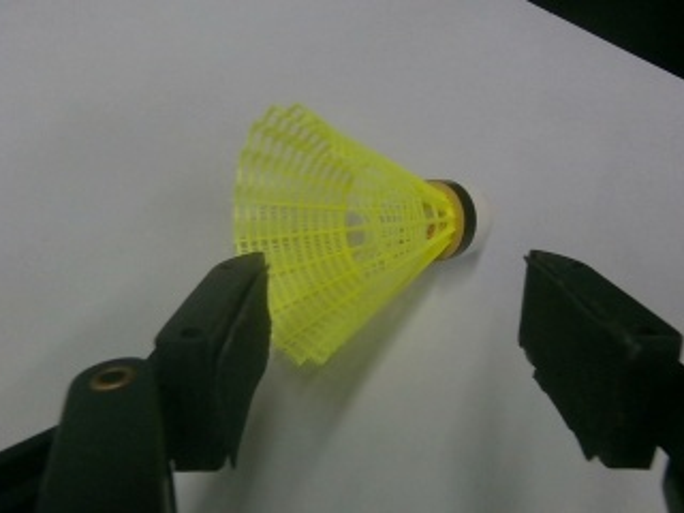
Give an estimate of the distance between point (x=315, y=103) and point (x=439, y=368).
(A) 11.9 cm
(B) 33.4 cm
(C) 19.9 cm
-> A
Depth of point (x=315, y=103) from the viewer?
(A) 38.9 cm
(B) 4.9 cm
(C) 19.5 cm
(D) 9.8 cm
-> C
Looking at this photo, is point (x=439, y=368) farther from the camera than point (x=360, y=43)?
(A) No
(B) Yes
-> A
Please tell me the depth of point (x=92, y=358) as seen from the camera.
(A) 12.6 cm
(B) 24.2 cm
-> A
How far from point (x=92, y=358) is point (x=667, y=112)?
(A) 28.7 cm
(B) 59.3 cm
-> A
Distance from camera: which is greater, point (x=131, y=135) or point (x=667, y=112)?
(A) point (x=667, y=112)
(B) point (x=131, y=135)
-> A
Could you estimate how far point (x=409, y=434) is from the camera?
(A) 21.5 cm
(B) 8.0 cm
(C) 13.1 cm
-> C
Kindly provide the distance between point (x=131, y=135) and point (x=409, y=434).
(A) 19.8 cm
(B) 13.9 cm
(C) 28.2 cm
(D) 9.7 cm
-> B
